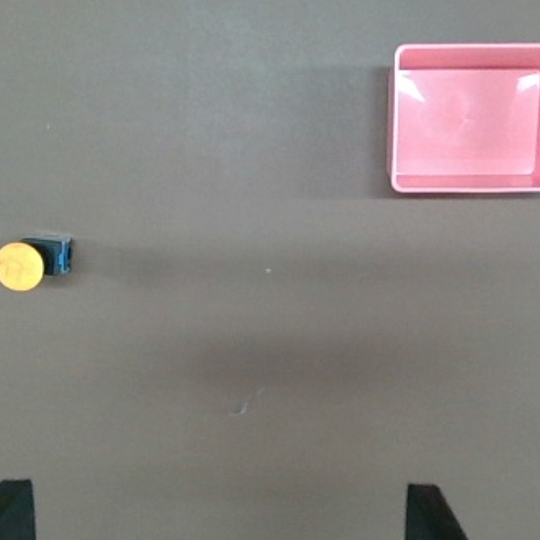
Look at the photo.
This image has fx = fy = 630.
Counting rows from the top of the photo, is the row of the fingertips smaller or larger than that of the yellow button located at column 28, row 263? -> Larger.
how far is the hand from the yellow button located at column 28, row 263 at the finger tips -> 38.4 centimetres.
